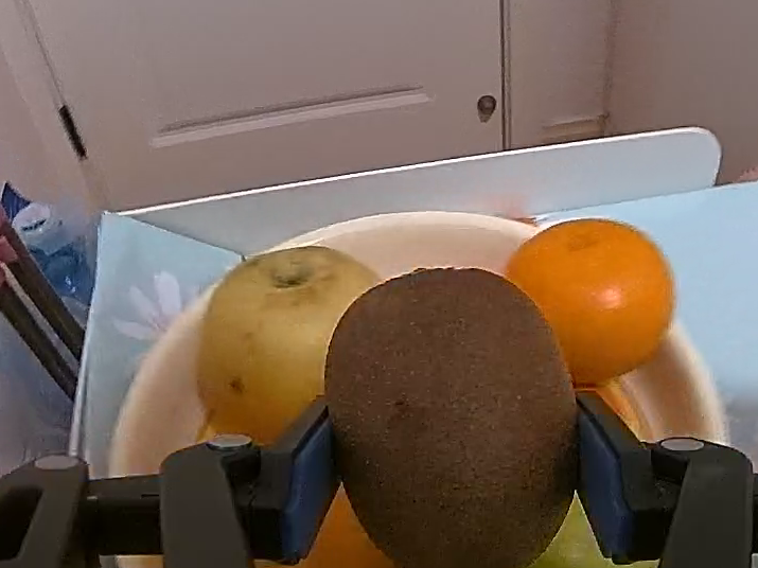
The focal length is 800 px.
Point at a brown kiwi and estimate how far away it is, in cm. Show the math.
Pixel: (447, 376)
Opposite edges: (335, 448), (574, 409)
Apparent size = √((574 − 335)² + (448 − 409)²) = 242 px
True size ≈ 4.2 cm
Depth = focal length × true size / apparent size = 800 × 4.2 / 242 = 13.9 cm
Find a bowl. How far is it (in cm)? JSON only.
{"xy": [666, 395], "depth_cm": 26.5}
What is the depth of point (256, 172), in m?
1.410
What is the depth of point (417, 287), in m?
0.144
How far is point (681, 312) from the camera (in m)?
0.319
